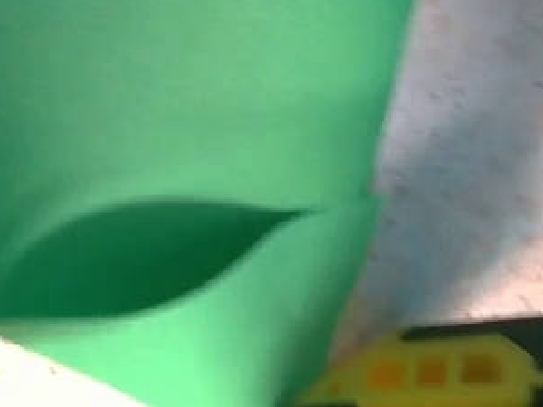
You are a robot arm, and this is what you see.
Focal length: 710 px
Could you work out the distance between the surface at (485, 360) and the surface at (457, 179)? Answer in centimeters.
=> around 4.7cm
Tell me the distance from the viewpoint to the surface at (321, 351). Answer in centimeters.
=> around 17.9cm
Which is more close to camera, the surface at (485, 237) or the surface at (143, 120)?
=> the surface at (143, 120)
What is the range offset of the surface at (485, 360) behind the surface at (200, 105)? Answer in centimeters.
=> around 5.2cm
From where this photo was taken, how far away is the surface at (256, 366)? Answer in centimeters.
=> around 16.2cm
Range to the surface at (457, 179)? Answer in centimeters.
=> around 18.9cm
